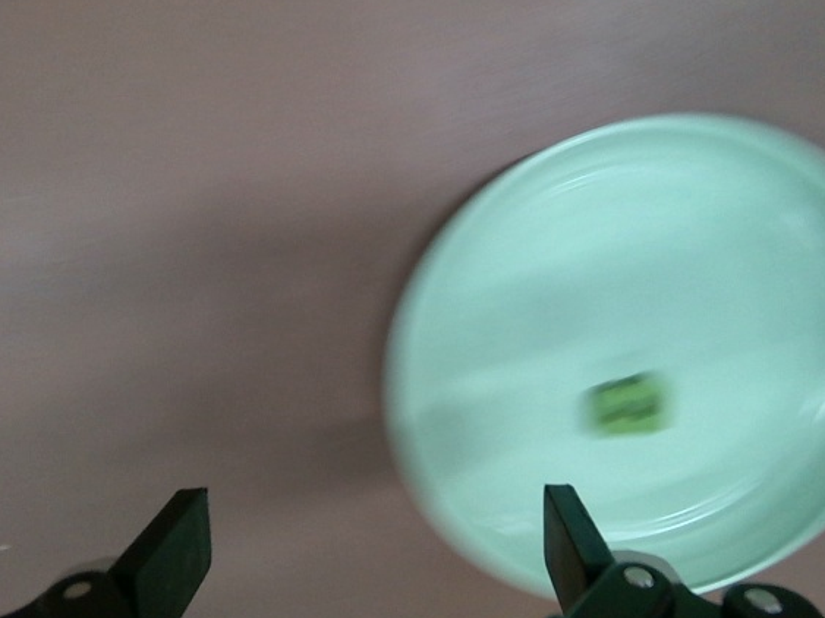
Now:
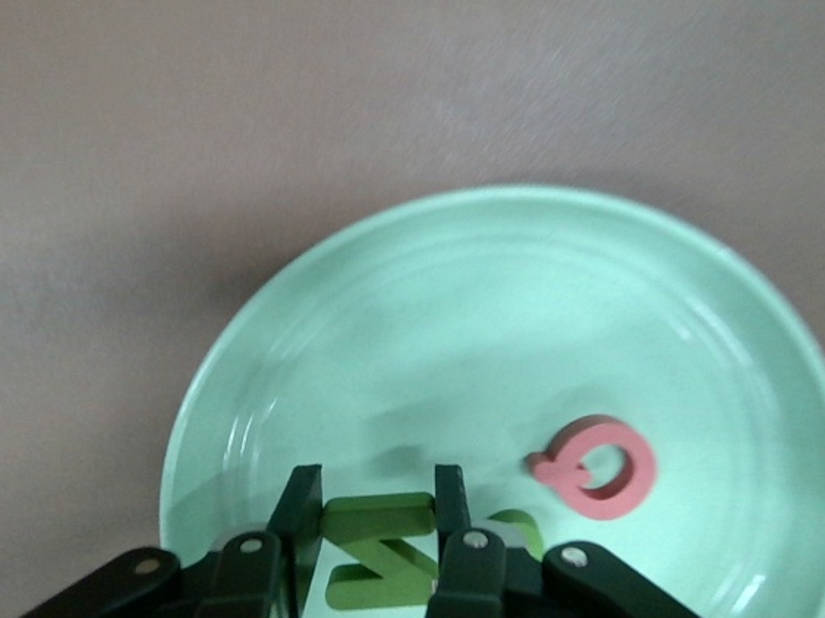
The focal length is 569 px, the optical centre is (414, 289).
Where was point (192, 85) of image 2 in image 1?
[409, 40]
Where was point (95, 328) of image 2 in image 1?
[321, 231]
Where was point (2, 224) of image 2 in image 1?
[254, 148]
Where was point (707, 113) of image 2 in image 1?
[802, 67]
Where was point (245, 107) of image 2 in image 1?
[449, 58]
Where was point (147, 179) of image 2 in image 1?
[369, 113]
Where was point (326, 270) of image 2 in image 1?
[516, 182]
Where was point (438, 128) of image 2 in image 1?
[597, 76]
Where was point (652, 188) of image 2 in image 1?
[756, 126]
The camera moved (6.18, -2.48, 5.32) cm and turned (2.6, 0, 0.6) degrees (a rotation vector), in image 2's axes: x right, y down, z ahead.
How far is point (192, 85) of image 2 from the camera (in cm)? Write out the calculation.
Same point in image 1: (409, 40)
Lens distortion: small
With the camera's turn undone = (409, 40) rotated by (-2.6, 0, -0.6) degrees = (407, 70)
Disparity in x = 407 − 192 = 215 px
Pixels from centre = 407 − 414 = -7 px
Depth = (focal length × move right − pixels from centre × move ahead) ÷ disparity = (569 × 6.18 − (-7) × 5.32) ÷ 215 = (3516.42 − (-37.24)) ÷ 215 = 3553.66 ÷ 215 = 16.5 cm
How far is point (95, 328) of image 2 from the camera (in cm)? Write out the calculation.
Same point in image 1: (321, 231)
Lens distortion: small
With the camera's turn undone = (321, 231) rotated by (-2.6, 0, -0.6) degrees = (321, 258)
Disparity in x = 321 − 95 = 226 px
Pixels from centre = 321 − 414 = -93 px
Depth = (focal length × move right − pixels from centre × move ahead) ÷ disparity = (569 × 6.18 − (-93) × 5.32) ÷ 226 = (3516.42 − (-494.76)) ÷ 226 = 4011.18 ÷ 226 = 17.7 cm
